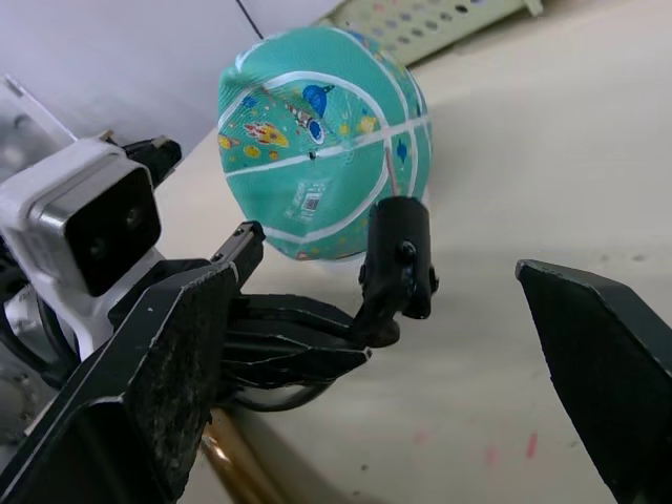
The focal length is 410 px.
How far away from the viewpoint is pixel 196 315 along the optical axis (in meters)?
0.078

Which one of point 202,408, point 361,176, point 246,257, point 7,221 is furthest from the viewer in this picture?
point 361,176

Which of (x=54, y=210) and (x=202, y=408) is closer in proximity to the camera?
(x=202, y=408)

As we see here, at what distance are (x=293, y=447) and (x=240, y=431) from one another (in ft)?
0.159

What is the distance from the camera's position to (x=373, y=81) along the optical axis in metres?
0.247

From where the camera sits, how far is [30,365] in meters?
0.191

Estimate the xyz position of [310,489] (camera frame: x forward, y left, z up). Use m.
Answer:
(0.225, 0.016, -0.133)

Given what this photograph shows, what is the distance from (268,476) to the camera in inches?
9.48

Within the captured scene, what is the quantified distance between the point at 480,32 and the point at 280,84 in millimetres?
337

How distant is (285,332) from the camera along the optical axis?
0.472 feet

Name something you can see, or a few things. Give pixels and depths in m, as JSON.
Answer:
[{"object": "black fitting", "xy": [399, 264], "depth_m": 0.101}]

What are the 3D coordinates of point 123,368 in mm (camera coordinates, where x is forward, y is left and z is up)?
(59, 31, -17)

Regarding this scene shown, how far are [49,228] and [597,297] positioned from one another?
15.4 cm

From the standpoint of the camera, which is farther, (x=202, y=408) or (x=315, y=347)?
(x=315, y=347)

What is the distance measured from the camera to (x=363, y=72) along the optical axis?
24.5 centimetres

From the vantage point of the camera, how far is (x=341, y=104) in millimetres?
243

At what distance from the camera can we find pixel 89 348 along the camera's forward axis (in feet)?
0.536
